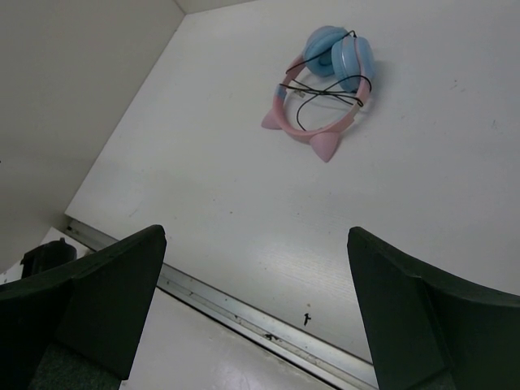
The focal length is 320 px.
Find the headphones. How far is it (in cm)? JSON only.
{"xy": [335, 50], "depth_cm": 50.6}
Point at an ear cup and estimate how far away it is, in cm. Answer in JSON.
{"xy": [322, 40], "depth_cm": 53.7}
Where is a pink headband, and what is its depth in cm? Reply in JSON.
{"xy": [323, 140], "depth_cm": 50.8}
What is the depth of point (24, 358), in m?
0.066
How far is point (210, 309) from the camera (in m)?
0.492
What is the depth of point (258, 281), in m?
0.473
